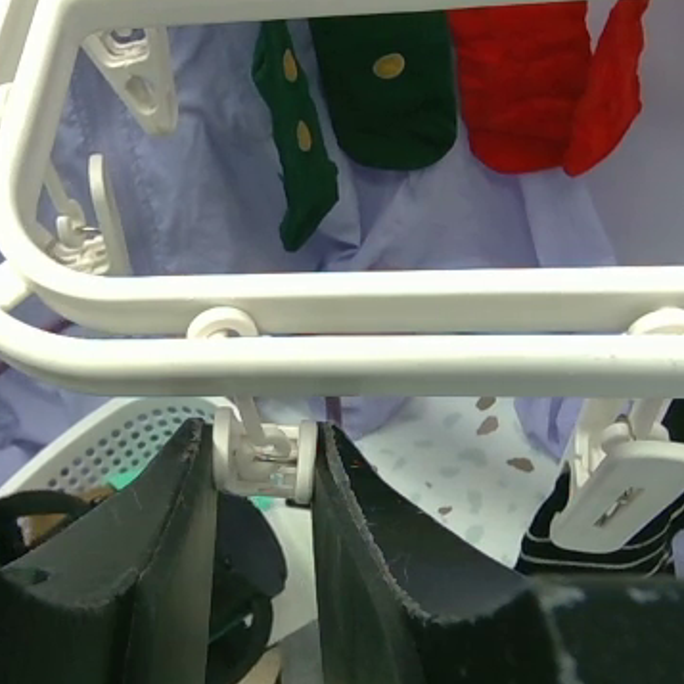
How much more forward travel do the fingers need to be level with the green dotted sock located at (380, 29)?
about 328 mm
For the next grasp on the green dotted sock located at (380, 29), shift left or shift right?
right
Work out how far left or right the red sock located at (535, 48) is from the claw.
right 153 mm
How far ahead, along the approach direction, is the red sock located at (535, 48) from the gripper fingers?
about 325 mm
